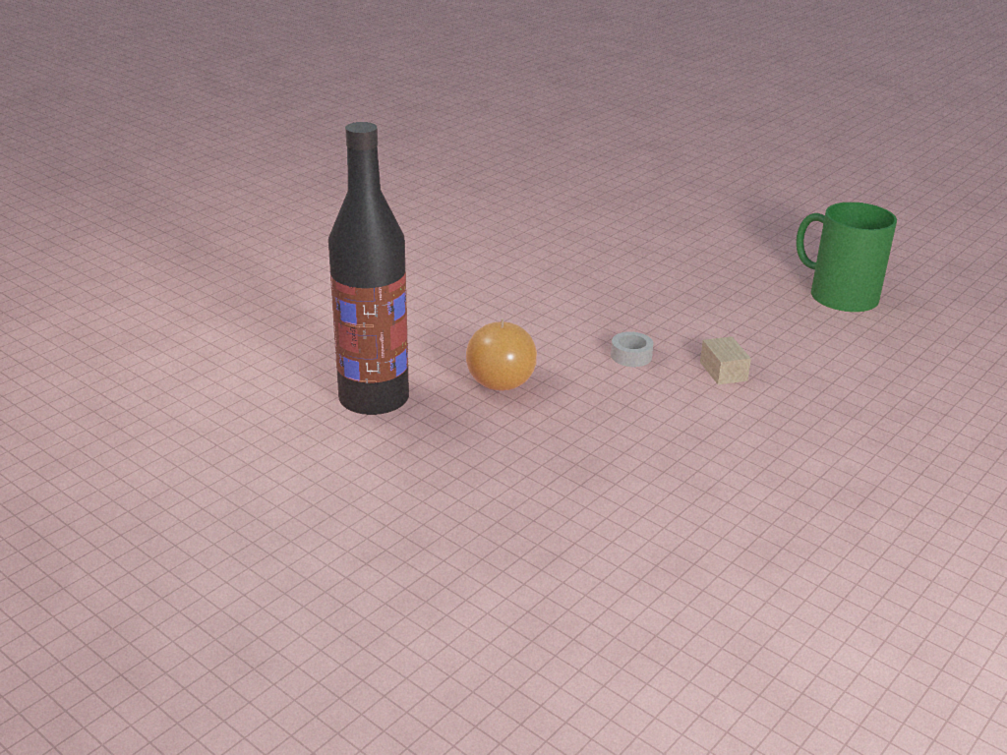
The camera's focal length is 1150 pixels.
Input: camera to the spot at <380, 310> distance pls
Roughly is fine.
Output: 1.1 m
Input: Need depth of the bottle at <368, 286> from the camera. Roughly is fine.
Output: 1.1 m
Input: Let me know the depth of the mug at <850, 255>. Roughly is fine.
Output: 1.4 m
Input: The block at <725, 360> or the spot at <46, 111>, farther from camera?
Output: the spot at <46, 111>
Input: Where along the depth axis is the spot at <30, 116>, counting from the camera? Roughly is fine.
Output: 2.0 m
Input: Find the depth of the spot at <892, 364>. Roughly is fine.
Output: 1.3 m
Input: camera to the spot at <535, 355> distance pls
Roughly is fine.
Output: 1.2 m
